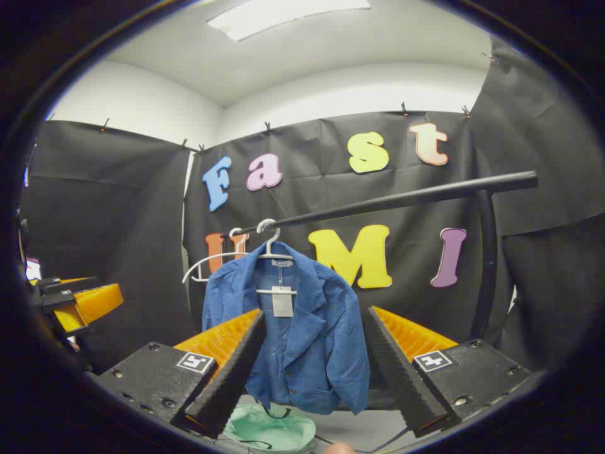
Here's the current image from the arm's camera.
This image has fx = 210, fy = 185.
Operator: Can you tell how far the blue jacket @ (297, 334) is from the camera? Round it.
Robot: About 40 cm
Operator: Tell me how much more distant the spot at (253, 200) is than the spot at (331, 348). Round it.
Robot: About 63 cm
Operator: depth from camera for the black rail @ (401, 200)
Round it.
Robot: About 22 cm
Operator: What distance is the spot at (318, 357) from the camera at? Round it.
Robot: About 39 cm
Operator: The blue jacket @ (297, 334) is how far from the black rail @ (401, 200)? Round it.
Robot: About 39 cm
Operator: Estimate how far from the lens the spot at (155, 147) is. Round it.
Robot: About 85 cm
